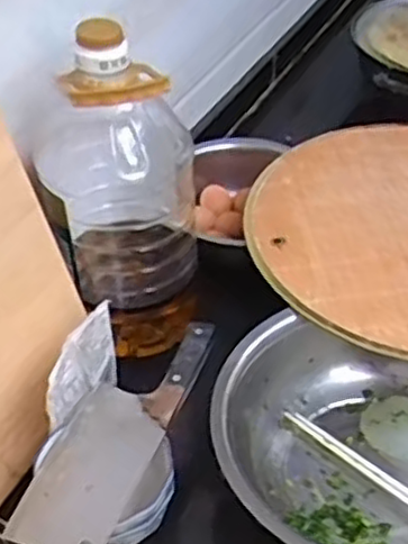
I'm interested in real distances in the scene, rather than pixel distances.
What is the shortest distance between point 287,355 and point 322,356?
4.2cm

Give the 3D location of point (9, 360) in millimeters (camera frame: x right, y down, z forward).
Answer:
(-187, 87, 747)

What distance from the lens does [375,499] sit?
0.737 meters

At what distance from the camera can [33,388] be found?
2.565ft

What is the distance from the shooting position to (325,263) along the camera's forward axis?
0.841m

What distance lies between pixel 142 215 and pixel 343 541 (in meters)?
0.426

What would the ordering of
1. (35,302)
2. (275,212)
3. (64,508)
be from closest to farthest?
(64,508)
(35,302)
(275,212)

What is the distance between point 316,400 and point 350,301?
0.124 m

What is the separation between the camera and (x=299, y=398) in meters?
0.830

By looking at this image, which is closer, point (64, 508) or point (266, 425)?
point (64, 508)

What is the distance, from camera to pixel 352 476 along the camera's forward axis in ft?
2.494

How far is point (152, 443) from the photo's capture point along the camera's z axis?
70.8cm

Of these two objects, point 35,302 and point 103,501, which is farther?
point 35,302

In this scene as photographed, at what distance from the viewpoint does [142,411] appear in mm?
728

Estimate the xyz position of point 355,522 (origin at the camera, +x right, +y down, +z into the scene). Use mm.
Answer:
(151, 249, 717)

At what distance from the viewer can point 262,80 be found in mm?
1370

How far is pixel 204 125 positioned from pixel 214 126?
21 mm

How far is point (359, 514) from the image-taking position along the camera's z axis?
724 mm

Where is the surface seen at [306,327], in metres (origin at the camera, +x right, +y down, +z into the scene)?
(0.111, 0.060, 0.815)

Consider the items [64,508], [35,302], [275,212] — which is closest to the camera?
[64,508]

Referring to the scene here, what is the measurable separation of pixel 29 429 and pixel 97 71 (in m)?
0.356

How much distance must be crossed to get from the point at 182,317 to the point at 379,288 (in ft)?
0.799

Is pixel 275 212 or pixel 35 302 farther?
pixel 275 212
